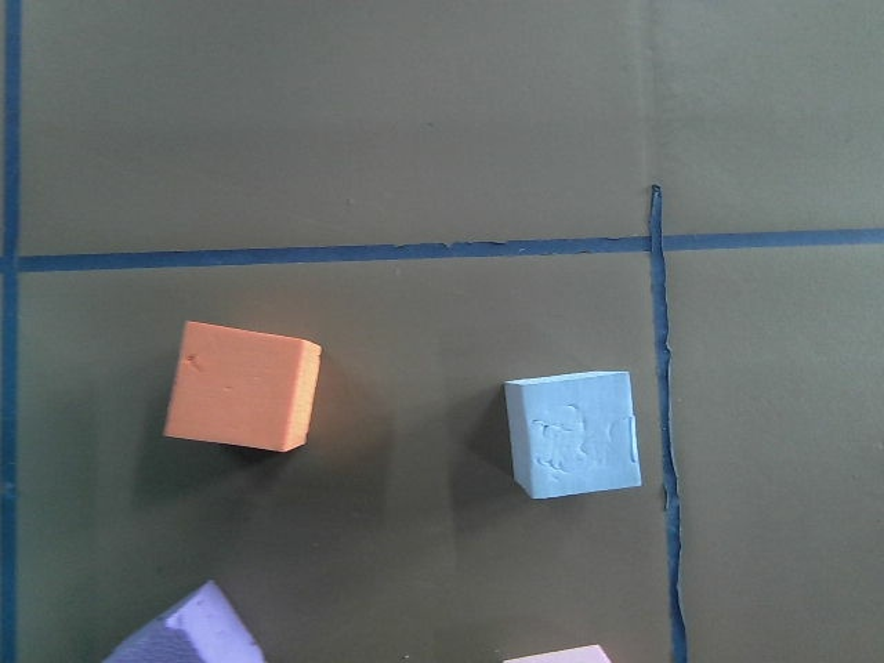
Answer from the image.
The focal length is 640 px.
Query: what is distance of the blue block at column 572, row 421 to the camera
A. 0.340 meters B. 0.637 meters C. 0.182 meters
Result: A
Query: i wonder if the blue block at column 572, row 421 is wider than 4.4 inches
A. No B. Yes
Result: A
